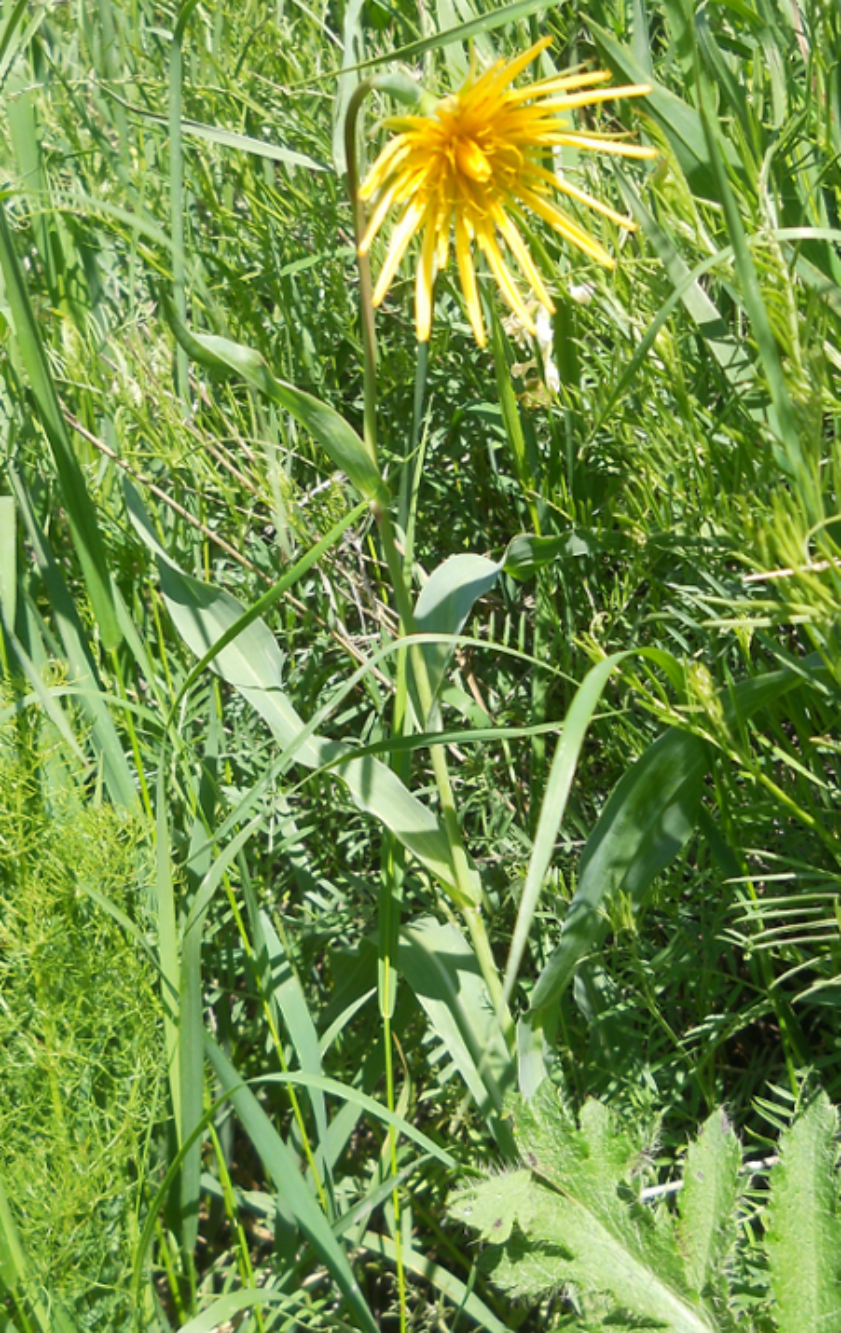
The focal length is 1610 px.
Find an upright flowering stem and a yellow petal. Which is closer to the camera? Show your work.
Upright flowering stem: pixel (405, 595), depth ~ 33.4 cm
Yellow petal: pixel (468, 278), depth ~ 28.4 cm
Comparison: 28.4 < 33.4
Answer: yellow petal
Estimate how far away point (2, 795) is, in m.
0.361
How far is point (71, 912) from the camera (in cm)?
35.5
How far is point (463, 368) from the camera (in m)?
0.402
